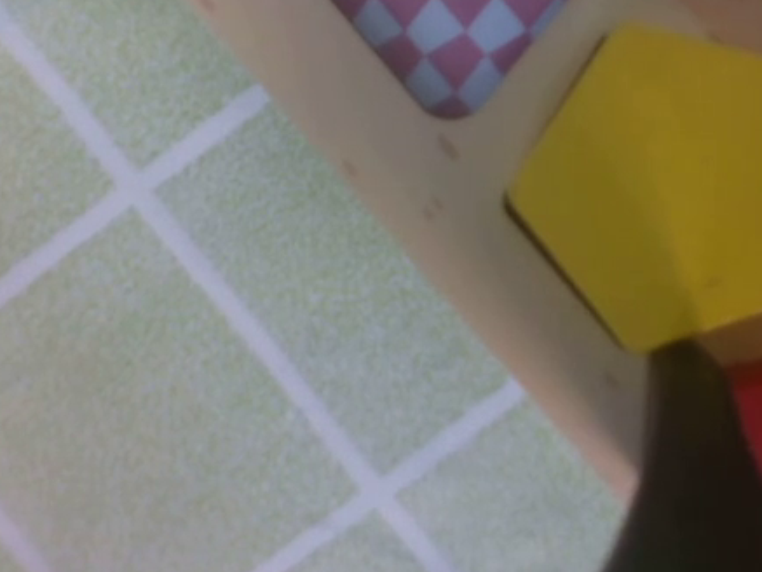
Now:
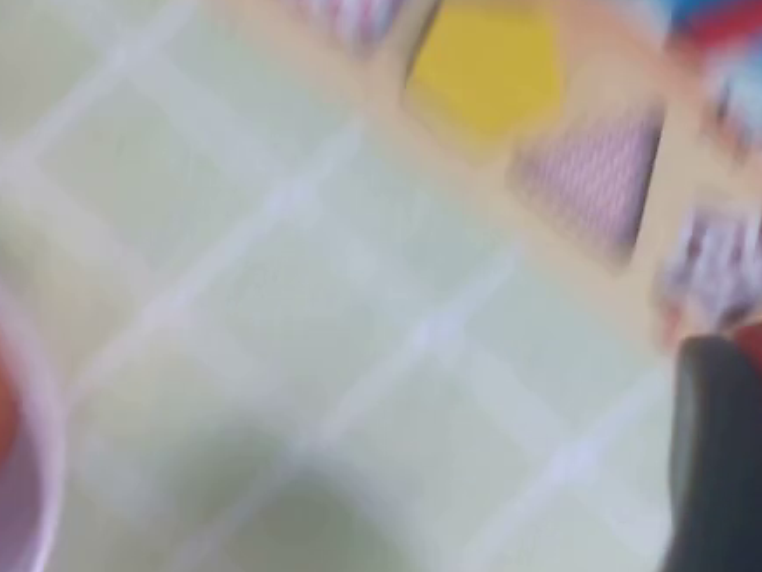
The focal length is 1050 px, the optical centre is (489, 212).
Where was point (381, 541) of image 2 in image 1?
out of view
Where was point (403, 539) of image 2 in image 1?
out of view
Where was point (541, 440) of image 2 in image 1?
out of view
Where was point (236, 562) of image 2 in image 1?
out of view
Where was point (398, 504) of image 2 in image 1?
out of view
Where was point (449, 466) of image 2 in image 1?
out of view
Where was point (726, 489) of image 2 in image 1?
on the gripper
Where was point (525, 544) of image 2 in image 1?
out of view
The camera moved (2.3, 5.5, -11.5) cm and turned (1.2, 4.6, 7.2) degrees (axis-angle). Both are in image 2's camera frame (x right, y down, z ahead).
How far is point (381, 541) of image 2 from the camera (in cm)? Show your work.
Same point in image 1: out of view, so can't triangulate
Depth ≈ 25.1 cm
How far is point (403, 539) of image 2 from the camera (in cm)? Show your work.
Same point in image 1: out of view, so can't triangulate
Depth ≈ 25.1 cm
